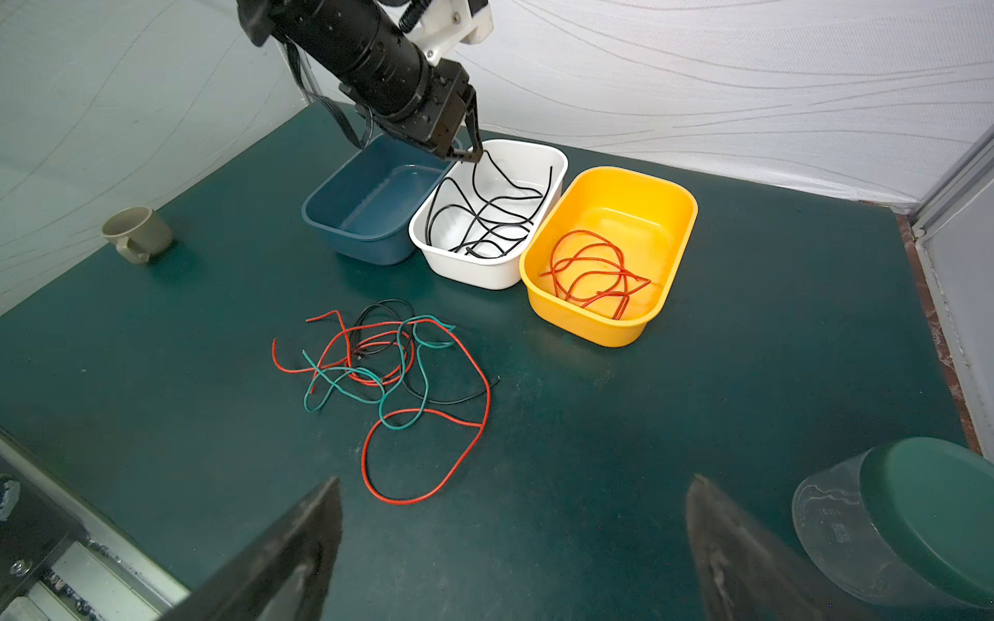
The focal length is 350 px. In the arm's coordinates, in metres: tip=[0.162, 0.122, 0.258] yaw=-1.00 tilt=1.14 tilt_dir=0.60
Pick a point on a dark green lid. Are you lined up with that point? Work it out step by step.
Dark green lid: pixel (926, 484)
Spot straight below the gripper: (529, 565)
Offset right in the image ~ 0.242 m
Offset up in the image ~ 0.027 m
Image right, in the arm's axes = (cos(yaw), sin(yaw)) = (cos(-1.00), sin(-1.00)) = (0.540, -0.841)
Image up, in the arm's axes = (-sin(yaw), cos(yaw)) = (0.841, 0.540)
Move = offset right * image right + offset up * image up = 0.242 * (0.540, -0.841) + 0.027 * (0.841, 0.540) = (0.153, -0.189) m
Goal = tip + move = (0.162, 0.122) + (0.153, -0.189) = (0.315, -0.067) m
Distance to move = sqrt(0.153**2 + (-0.189)**2) = 0.243 m
Lined up (within 0.02 m)? 0.243 >= 0.02, so no
